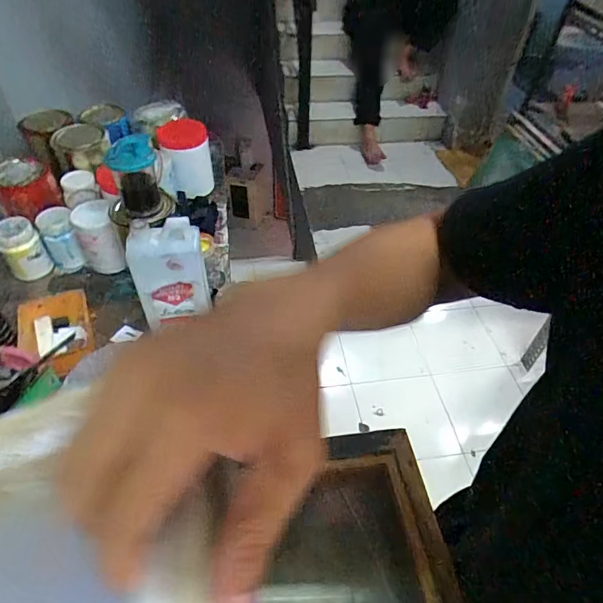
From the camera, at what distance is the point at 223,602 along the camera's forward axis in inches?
6.06

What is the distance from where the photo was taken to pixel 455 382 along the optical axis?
1640 mm

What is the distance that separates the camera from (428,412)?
1.666 meters

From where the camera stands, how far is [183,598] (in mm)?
153

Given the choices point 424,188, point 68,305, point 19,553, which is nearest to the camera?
point 19,553

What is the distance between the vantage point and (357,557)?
397mm

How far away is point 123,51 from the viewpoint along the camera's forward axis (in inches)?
34.27

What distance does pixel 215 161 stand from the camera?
1166 mm

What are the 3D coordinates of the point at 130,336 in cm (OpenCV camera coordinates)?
(-28.1, 5.7, 72.0)

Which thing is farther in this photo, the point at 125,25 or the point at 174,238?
the point at 125,25

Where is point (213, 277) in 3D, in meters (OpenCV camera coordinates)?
(-0.164, -0.044, 0.817)

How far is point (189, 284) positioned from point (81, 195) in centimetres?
36.7

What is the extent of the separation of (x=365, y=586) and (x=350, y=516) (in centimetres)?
5.7

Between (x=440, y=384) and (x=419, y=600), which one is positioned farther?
(x=440, y=384)

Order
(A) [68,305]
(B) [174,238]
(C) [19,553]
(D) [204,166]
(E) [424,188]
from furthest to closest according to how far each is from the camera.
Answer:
(E) [424,188] > (D) [204,166] > (A) [68,305] > (B) [174,238] > (C) [19,553]

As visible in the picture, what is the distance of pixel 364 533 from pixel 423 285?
0.786ft

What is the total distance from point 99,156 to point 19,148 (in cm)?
19.4

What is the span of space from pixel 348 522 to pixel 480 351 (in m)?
1.359

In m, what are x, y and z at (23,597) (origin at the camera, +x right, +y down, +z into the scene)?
(-0.137, 0.146, 0.216)

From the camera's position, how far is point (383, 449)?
456mm

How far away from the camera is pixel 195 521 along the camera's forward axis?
160 mm

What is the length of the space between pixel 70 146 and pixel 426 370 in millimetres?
1319

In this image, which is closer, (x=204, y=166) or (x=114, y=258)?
(x=114, y=258)
